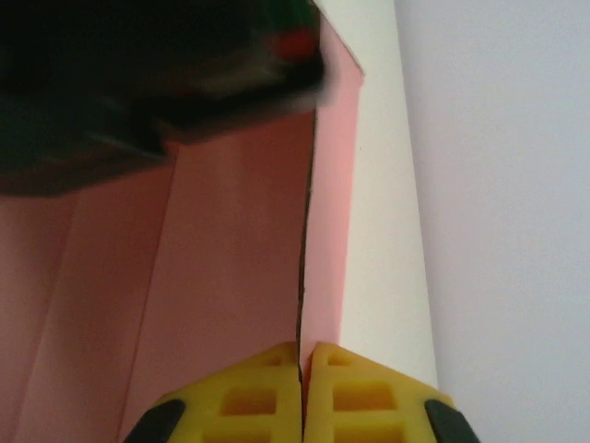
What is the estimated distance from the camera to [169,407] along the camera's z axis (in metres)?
0.06

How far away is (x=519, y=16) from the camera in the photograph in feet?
1.38

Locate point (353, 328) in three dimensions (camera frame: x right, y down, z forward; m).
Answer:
(0.053, 0.100, 0.336)

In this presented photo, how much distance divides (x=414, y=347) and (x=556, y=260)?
219mm

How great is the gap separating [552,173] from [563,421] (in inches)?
14.45

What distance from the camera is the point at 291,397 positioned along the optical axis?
6.5cm

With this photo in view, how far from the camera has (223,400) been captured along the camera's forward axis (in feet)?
0.22

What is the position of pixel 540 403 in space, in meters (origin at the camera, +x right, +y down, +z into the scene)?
(0.365, 0.273, 0.534)

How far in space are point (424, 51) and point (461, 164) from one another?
0.17m

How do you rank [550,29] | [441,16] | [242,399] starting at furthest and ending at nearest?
[441,16] → [550,29] → [242,399]

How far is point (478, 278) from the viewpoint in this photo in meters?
0.54

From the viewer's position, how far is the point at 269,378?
0.236 feet

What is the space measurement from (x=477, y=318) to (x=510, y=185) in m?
0.21

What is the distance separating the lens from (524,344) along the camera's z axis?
52.4cm

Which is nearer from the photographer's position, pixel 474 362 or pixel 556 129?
pixel 556 129

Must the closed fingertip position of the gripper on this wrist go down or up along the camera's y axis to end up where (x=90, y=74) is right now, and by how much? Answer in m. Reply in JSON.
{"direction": "up", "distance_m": 0.053}

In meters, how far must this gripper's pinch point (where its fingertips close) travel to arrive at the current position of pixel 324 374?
0.02

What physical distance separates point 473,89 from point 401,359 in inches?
14.17

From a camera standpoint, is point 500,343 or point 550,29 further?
point 500,343

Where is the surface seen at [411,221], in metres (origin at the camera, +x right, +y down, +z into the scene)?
(0.155, 0.001, 0.485)

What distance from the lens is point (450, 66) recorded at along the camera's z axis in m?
0.48

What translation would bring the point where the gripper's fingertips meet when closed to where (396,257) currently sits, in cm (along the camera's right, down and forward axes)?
(12.0, 0.8, 34.1)

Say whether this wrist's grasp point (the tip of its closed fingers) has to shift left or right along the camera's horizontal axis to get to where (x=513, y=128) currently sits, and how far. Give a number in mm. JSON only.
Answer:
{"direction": "right", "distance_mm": 277}

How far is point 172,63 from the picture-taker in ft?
0.14

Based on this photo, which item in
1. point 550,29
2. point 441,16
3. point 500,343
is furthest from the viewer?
point 500,343

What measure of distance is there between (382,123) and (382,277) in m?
0.17

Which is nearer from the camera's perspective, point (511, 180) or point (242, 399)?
point (242, 399)
